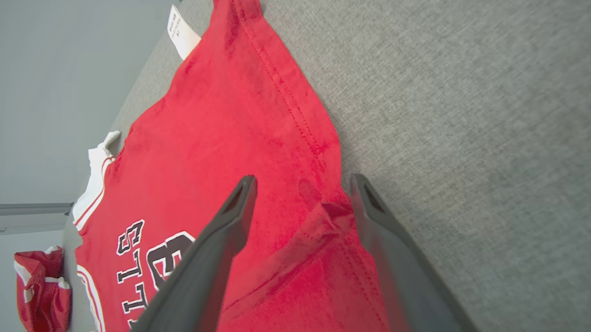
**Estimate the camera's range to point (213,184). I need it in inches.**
Roughly 6.9 inches

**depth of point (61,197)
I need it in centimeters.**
Roughly 92.0 centimeters

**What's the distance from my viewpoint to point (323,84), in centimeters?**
Roughly 13.6 centimeters

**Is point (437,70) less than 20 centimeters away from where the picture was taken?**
Yep

